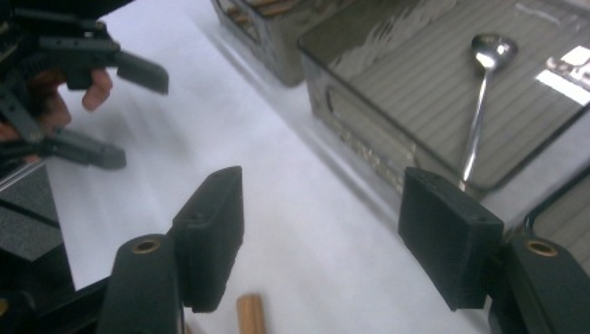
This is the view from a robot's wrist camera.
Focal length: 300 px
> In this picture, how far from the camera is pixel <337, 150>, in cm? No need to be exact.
25 centimetres
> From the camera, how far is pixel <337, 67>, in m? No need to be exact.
0.26 metres
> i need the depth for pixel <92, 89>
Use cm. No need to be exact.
23 centimetres
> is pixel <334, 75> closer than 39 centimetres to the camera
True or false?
true
